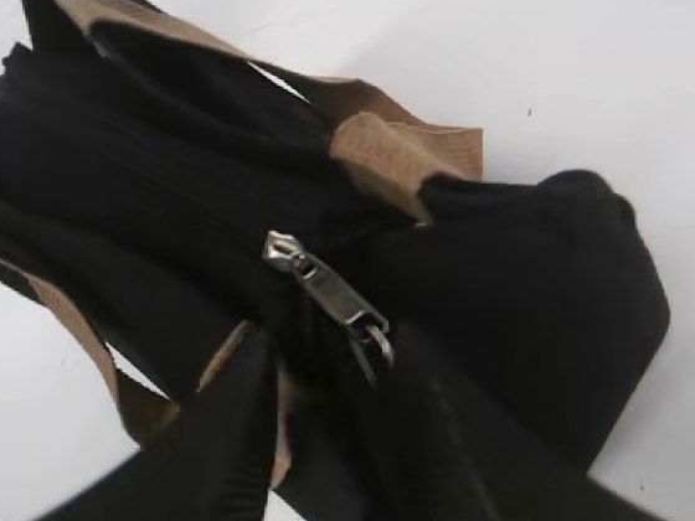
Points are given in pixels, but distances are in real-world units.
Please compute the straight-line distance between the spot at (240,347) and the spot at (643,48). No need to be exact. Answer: 28 centimeters
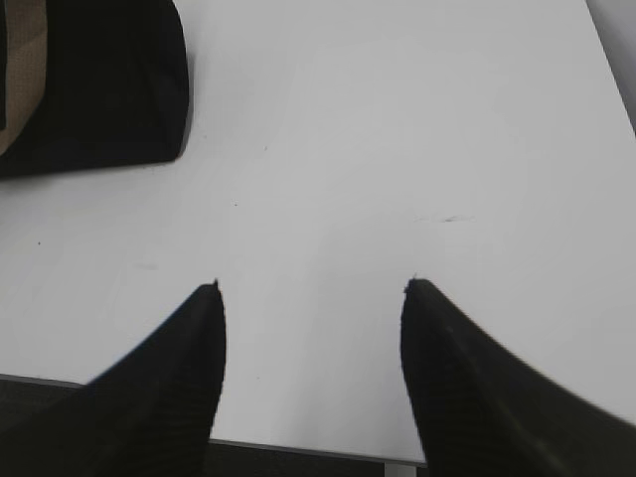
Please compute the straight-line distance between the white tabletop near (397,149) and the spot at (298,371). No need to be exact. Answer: 20 centimeters
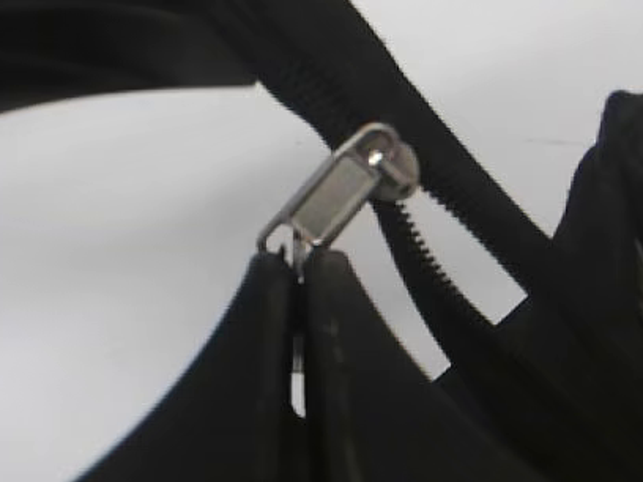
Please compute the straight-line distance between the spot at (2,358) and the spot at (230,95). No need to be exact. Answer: 17 centimeters
